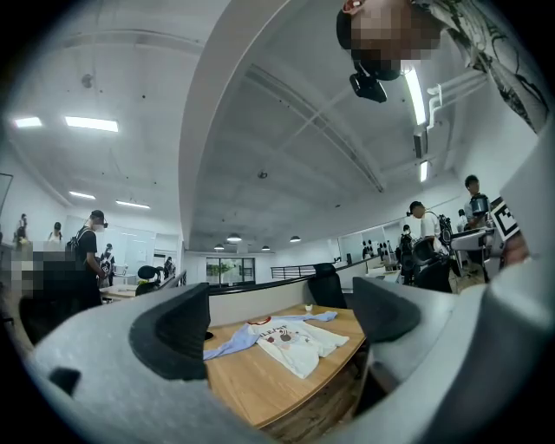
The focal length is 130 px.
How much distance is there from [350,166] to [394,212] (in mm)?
2620

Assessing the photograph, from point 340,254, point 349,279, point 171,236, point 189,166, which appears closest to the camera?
point 189,166

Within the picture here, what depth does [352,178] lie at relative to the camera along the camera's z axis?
3.86 meters

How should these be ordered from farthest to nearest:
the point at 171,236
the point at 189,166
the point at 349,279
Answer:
the point at 171,236
the point at 349,279
the point at 189,166

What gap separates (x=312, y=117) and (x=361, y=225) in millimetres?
4650

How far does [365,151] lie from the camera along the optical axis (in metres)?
2.60

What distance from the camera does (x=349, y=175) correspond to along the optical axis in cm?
372.9

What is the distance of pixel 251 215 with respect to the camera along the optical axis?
5714 mm

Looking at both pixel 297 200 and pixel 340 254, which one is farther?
pixel 340 254

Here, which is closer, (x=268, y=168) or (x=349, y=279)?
(x=349, y=279)

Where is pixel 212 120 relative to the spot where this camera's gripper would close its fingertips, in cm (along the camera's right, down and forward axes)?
(-50.9, -76.1, 63.8)

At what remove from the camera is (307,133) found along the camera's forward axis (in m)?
2.36

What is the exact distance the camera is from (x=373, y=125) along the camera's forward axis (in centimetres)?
198.4

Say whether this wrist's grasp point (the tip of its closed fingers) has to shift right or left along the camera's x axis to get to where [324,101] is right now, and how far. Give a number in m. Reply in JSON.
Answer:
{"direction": "right", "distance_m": 0.651}

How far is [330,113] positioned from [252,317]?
113.81 inches

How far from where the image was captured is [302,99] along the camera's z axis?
4.951 feet

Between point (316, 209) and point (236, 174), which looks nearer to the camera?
point (236, 174)

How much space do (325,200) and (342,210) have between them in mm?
994

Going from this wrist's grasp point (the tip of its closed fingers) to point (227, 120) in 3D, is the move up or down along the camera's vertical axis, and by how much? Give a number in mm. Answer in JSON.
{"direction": "up", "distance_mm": 1833}

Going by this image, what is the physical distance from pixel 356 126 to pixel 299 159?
1474mm

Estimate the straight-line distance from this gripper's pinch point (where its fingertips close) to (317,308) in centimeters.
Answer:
124.4

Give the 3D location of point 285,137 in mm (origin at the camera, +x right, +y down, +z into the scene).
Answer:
(83, -1680, 2441)

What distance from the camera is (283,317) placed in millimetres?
886

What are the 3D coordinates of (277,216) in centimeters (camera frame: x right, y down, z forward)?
(-17.6, -12.8, 614.2)

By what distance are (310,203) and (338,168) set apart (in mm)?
2091

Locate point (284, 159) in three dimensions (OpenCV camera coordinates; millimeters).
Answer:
(56, -1455, 3010)

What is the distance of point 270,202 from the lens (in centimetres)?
490.4
